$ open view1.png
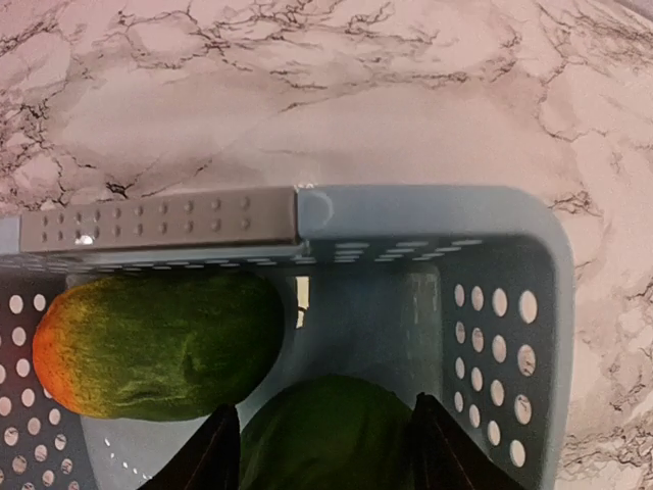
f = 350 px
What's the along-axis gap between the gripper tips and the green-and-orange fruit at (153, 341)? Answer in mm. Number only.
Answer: 16
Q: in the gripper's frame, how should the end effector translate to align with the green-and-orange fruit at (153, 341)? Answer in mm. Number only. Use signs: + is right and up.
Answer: -54, +15
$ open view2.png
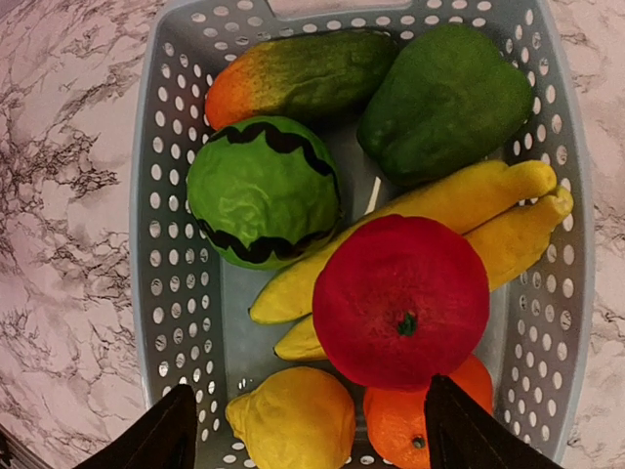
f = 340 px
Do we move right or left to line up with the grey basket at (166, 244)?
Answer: left
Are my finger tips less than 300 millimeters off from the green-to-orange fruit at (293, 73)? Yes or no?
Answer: yes
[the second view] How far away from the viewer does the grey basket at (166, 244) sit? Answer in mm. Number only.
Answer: 170
